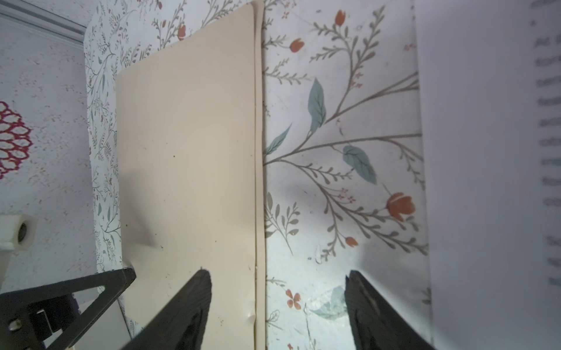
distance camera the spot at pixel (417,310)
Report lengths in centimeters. Approx. 9.0 centimeters
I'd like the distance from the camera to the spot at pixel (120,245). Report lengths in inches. Approx. 13.0 inches
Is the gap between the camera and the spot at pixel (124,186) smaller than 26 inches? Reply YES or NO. YES
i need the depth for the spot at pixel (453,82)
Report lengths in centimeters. Approx. 8.0 centimeters
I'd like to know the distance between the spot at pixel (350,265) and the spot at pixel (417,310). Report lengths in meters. Approx. 0.032 meters
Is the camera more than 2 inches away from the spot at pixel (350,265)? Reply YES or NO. YES
